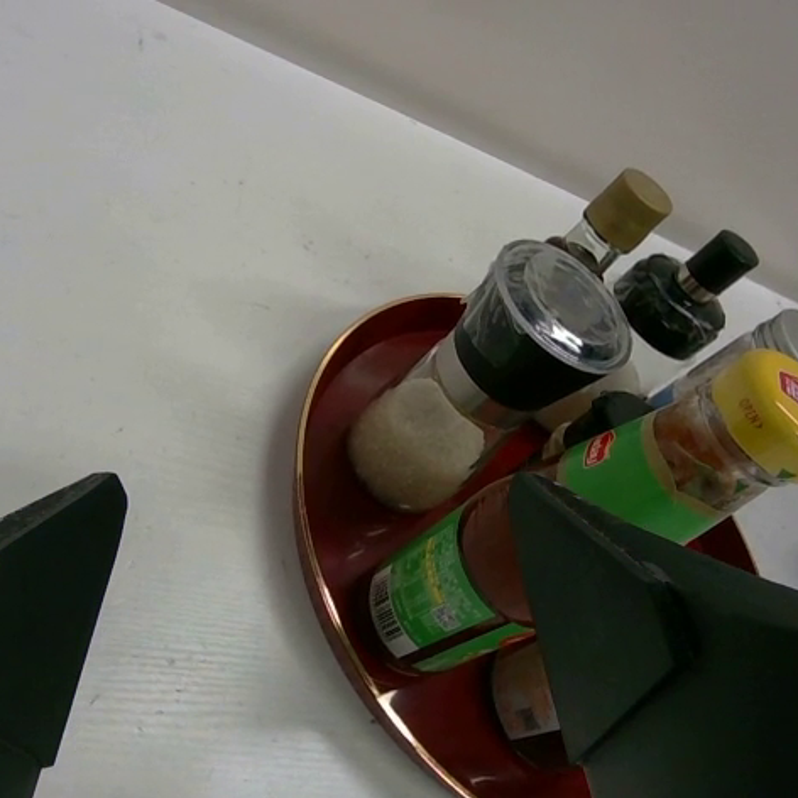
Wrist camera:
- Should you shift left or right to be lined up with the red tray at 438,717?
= right
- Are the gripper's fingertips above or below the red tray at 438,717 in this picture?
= above
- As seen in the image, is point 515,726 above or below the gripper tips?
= below
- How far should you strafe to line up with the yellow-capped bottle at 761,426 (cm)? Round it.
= right by 10
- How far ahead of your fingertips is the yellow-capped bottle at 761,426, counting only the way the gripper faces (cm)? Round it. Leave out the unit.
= 1
